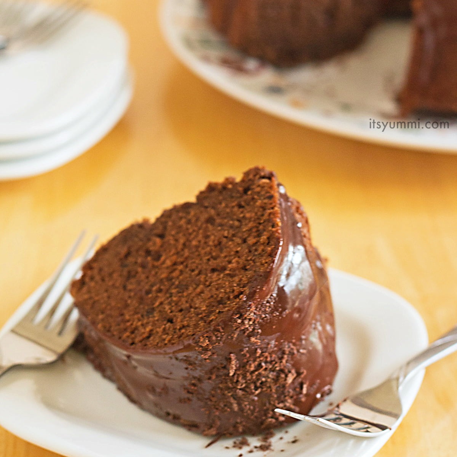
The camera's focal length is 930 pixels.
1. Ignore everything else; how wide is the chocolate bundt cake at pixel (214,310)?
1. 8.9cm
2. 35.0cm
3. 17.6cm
1
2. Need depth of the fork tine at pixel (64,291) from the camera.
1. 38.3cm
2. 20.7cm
1
